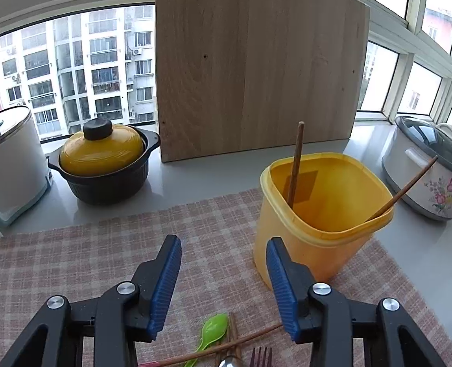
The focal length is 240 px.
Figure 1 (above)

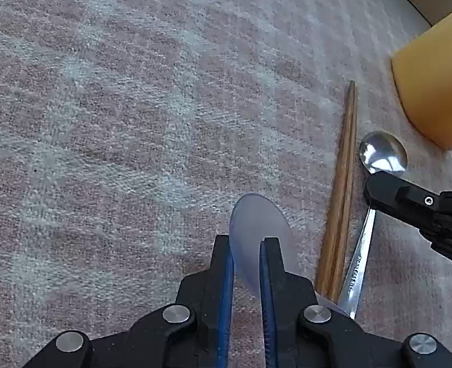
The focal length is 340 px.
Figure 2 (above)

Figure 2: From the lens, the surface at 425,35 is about 27.0 cm away.
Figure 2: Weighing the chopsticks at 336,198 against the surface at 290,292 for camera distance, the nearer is the surface at 290,292.
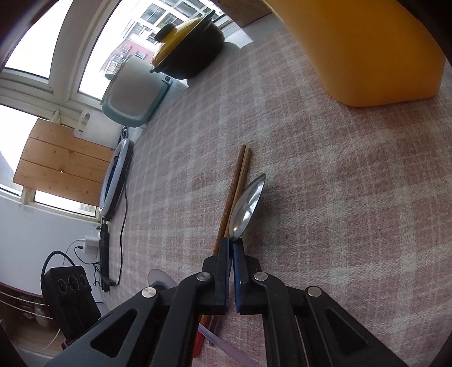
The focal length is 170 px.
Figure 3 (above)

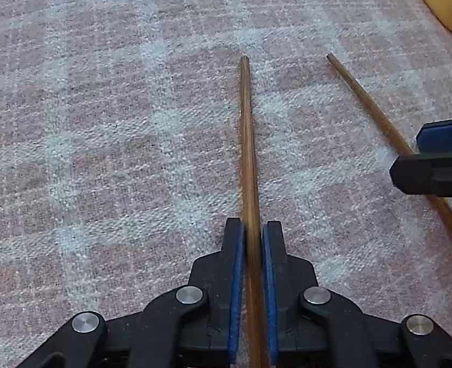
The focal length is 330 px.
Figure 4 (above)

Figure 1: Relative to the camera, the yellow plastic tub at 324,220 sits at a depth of 33.3 cm.
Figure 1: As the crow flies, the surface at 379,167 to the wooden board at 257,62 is 42.0 cm.
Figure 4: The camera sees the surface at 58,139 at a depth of 12.8 cm.
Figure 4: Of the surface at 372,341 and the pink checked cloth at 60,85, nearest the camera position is the surface at 372,341.
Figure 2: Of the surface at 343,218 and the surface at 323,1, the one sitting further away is the surface at 323,1.
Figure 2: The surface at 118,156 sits 12.4 cm from the camera.
